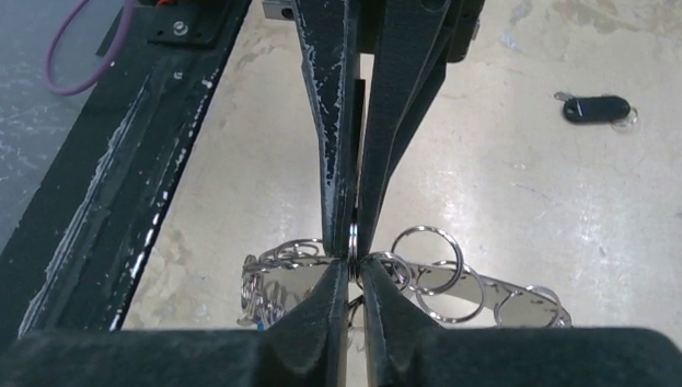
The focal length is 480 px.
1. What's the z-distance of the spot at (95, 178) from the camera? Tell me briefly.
The spot at (95, 178) sits about 38.9 centimeters away.
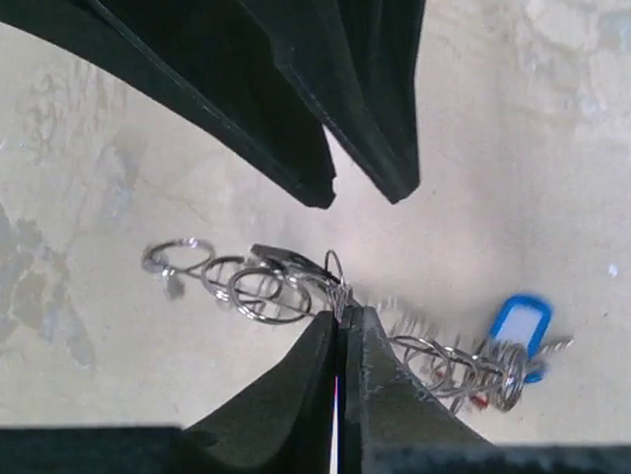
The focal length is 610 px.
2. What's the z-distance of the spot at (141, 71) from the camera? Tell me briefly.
The spot at (141, 71) sits about 11.8 centimeters away.
